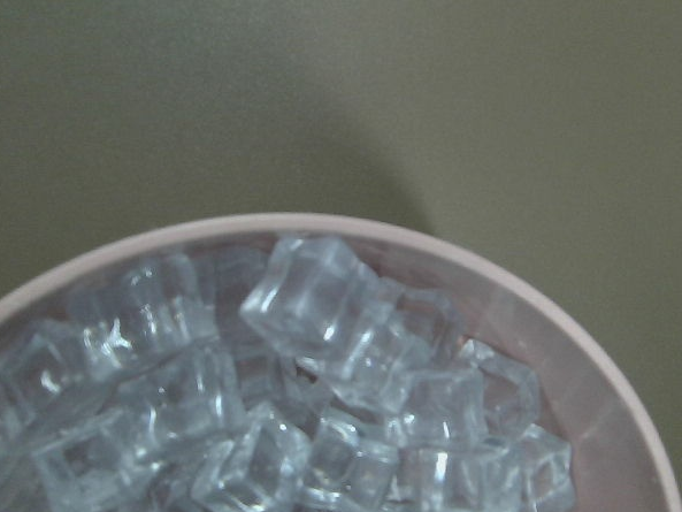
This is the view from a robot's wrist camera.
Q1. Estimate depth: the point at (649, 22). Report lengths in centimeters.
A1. 22.0 centimeters

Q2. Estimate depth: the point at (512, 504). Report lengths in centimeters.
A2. 16.5 centimeters

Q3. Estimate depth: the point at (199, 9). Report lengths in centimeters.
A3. 19.5 centimeters

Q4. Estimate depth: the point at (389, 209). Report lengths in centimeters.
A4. 21.3 centimeters

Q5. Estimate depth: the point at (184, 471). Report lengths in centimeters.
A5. 15.1 centimeters

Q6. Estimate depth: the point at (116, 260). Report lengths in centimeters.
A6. 16.7 centimeters

